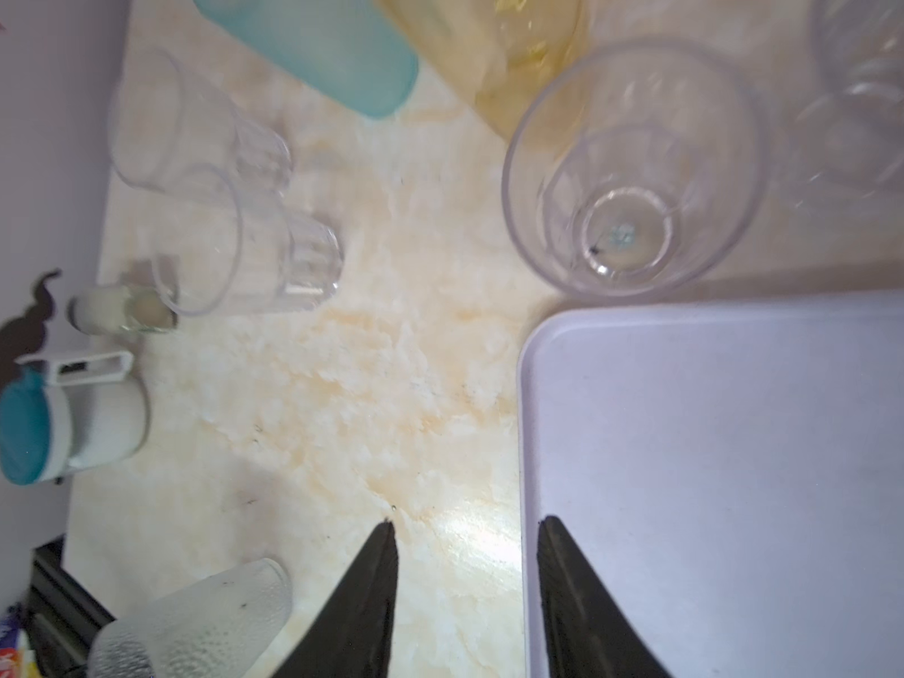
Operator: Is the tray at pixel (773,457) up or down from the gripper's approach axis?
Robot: down
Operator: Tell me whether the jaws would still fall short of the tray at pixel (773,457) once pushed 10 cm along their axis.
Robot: no
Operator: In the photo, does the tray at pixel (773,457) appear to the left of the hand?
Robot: no
